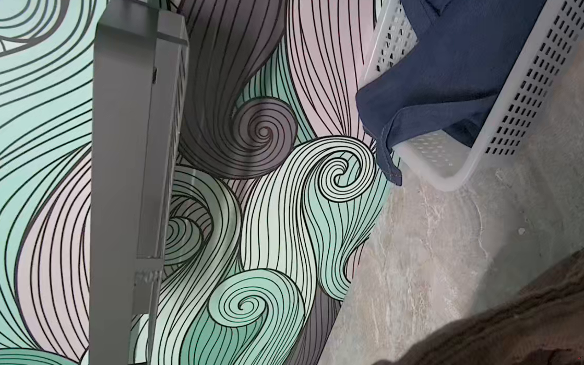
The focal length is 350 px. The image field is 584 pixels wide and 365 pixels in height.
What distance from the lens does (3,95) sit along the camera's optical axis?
0.45m

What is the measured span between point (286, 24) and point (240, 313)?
1.599 feet

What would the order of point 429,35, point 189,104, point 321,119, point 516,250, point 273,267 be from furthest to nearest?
point 273,267
point 321,119
point 189,104
point 429,35
point 516,250

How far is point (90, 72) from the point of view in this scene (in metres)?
0.45

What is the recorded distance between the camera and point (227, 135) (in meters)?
0.53

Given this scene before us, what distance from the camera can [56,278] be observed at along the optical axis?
1.863 ft

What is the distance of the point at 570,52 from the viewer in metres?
0.29

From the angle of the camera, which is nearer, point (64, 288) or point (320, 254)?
point (64, 288)

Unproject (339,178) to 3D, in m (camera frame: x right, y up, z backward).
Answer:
(0.086, 0.006, -0.599)

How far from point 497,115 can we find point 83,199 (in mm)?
496

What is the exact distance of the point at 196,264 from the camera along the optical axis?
0.62 m

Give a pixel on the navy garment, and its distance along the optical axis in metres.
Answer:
(454, 9), 0.341 metres

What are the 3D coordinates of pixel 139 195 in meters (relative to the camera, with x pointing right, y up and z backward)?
(-0.127, -0.013, -0.355)

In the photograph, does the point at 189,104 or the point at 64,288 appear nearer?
the point at 189,104

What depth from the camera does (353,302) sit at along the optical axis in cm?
66.5

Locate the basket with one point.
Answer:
(546,62)

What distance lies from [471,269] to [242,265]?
39.2cm

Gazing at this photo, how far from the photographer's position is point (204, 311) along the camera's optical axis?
68.0 cm

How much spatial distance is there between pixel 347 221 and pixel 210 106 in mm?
298
